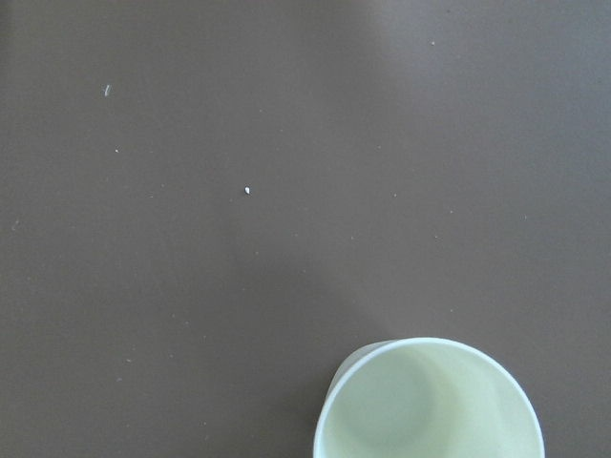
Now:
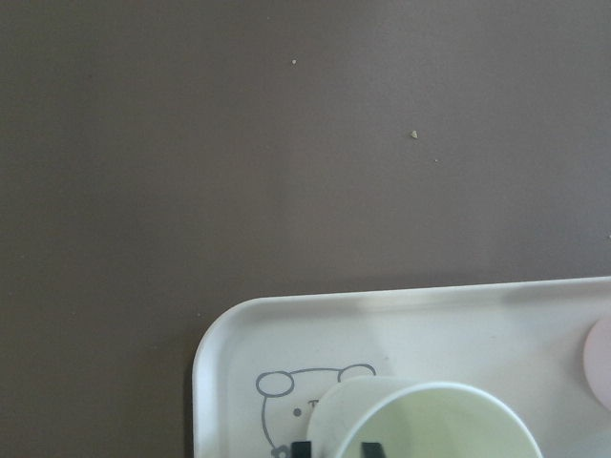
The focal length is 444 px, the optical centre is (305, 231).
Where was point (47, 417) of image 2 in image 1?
out of view
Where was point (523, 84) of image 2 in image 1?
out of view
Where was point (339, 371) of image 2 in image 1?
out of view
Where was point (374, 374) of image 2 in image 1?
out of view
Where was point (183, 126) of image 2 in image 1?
out of view
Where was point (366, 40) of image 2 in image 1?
out of view
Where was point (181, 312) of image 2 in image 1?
out of view
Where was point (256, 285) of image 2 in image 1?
out of view
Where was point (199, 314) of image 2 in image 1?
out of view
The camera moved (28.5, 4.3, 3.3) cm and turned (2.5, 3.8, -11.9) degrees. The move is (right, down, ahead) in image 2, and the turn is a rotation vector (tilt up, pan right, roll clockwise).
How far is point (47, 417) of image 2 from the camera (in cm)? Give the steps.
Match in image 1: out of view, so can't triangulate
Depth ≈ 20.7 cm
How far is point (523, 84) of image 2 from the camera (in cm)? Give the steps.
Match in image 1: out of view, so can't triangulate
Depth ≈ 26.9 cm
